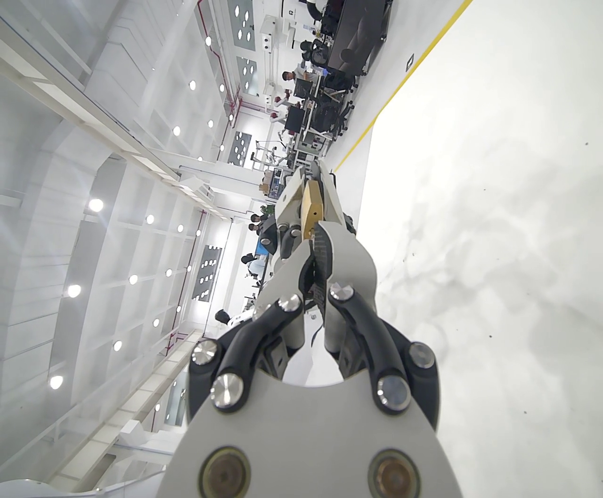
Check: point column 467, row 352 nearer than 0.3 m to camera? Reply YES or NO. YES.
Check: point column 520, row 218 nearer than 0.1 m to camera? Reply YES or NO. NO.
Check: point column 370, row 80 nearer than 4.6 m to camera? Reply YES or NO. YES.
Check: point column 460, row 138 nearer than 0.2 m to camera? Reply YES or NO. NO.
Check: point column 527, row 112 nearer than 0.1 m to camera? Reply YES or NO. NO.
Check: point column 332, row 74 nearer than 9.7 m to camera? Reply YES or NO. YES.
